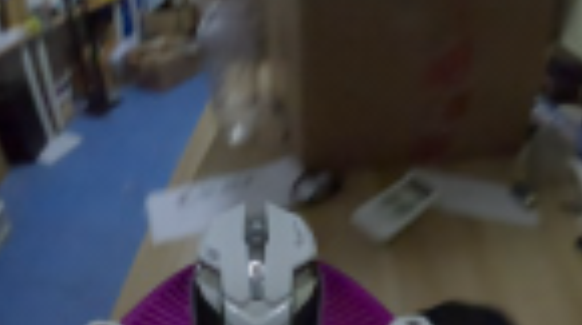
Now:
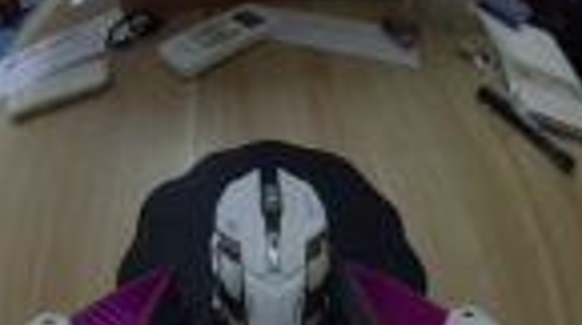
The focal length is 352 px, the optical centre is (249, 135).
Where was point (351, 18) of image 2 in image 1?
[488, 181]
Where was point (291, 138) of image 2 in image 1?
[467, 297]
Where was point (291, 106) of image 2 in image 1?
[463, 270]
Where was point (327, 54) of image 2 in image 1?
[479, 220]
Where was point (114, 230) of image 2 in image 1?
out of view
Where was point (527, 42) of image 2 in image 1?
out of view
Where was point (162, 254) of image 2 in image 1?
out of view
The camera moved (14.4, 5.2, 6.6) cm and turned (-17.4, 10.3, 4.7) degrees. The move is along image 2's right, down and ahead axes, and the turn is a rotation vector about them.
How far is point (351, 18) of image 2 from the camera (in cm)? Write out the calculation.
Match in image 1: (488, 181)
Lens distortion: too large to triangulate
Depth by eye ≈ 42.1 cm
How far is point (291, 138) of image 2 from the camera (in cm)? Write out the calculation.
Match in image 1: (467, 297)
Lens distortion: too large to triangulate
Depth by eye ≈ 28.8 cm
